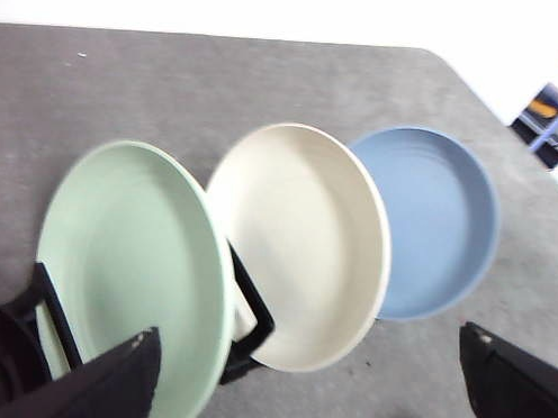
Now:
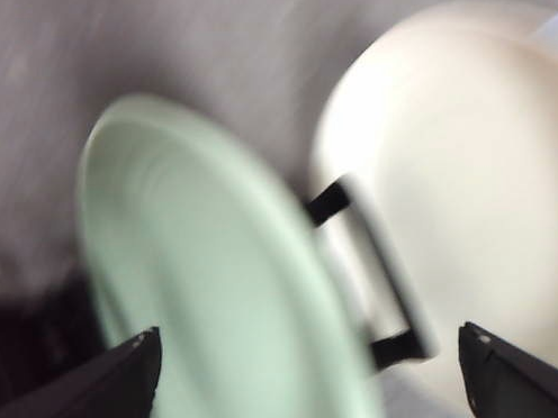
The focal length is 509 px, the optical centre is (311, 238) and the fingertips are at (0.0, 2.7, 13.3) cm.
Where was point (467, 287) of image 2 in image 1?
[288, 291]
